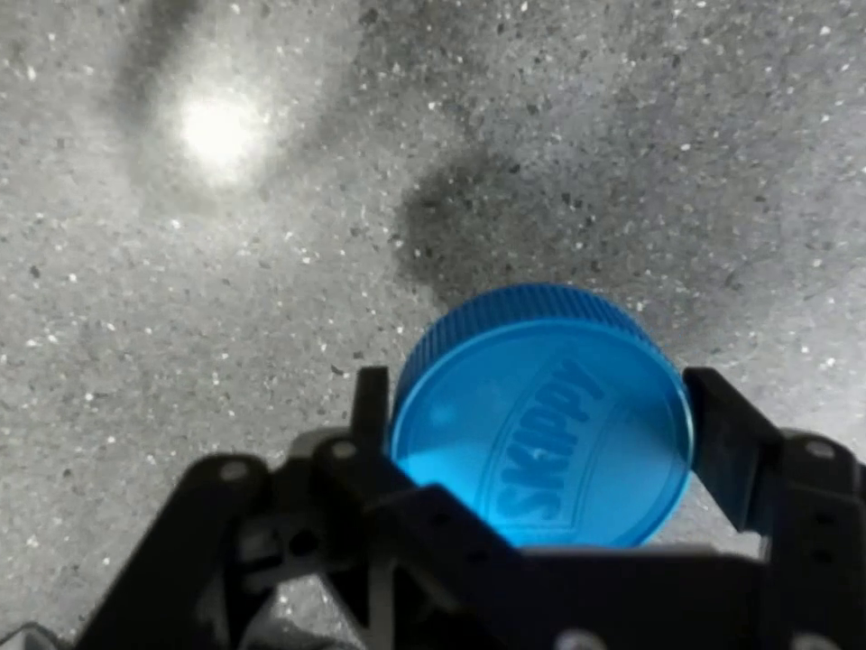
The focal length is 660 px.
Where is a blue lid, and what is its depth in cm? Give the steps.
Position in the image: (541, 434)
Edge pixels: (424, 337), (679, 498)
Size in pixels = √((679 - 424)² + (498 - 337)²) = 302 px
Physical size ≈ 7.0 cm
Depth = focal length × physical size / size in pixels = 660 × 7.0 / 302 = 15.3 cm
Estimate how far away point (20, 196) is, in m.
0.20
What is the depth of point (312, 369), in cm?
22.8
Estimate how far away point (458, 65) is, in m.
0.19
